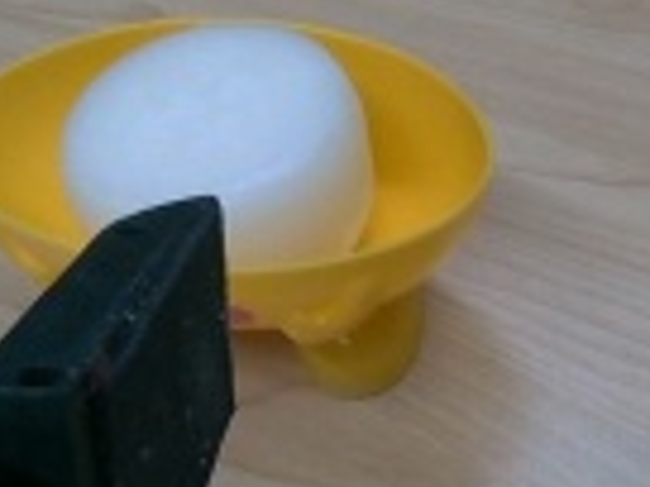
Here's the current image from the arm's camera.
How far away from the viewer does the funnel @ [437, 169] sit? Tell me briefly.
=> 232 millimetres.
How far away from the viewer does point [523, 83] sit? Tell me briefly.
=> 305 millimetres.
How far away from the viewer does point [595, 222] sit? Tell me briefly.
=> 265 millimetres.
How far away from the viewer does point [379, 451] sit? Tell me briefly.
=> 234 millimetres.
